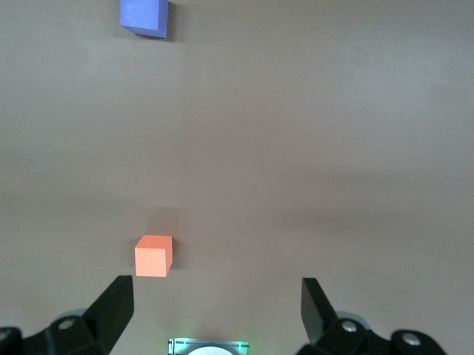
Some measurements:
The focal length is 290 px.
Question: Measure the width of the orange block @ <153, 256> from the image. Answer in a sentence.
Answer: The physical width of the orange block @ <153, 256> comes out to 7.5 cm.

Question: What's the distance from my viewpoint to the purple block @ <144, 16>? Answer in a sentence.
Answer: The picture puts the purple block @ <144, 16> at a depth of 44.8 cm.

Question: Taking depth into account, what's the distance between the purple block @ <144, 16> and the orange block @ <153, 256>? Answer in a sentence.
Answer: The purple block @ <144, 16> and the orange block @ <153, 256> sit about 42.4 cm from each other.

